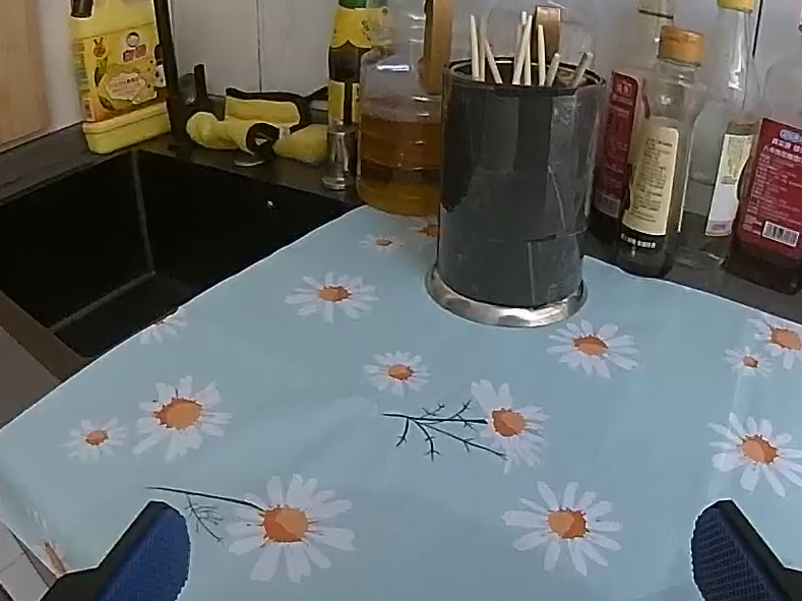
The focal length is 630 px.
Operator: To pick up the dark holder at [520, 148], how wide is it across? Reply in plain English.
Robot: That'd be about 0.097 m.
Operator: Give the depth of the dark holder at [520, 148] relative to the camera. Reply in plain English.
Robot: Depth: 0.365 m.
